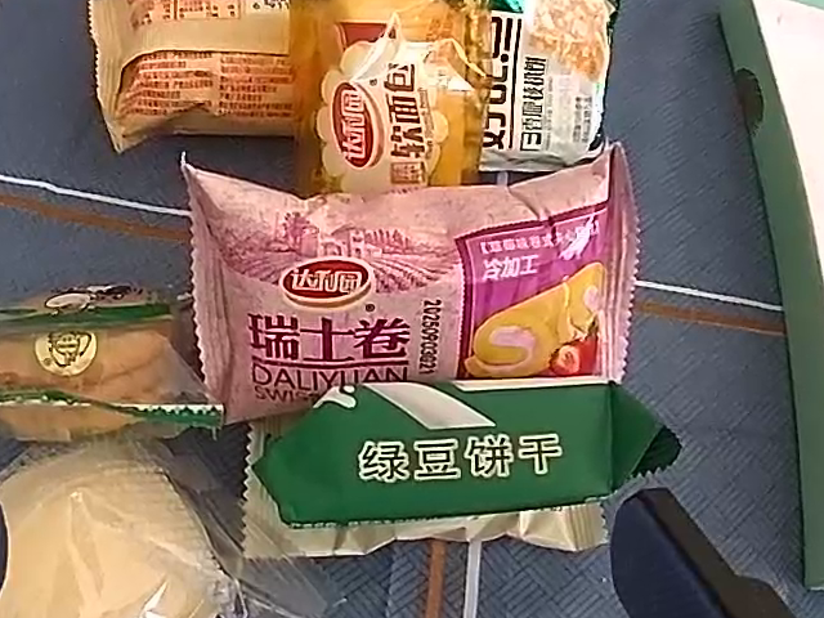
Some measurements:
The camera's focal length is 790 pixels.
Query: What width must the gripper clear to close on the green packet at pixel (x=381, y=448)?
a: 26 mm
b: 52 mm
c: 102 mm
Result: a
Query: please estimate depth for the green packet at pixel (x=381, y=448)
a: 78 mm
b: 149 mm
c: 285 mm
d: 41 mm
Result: b
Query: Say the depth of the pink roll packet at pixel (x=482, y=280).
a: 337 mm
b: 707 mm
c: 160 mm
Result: c
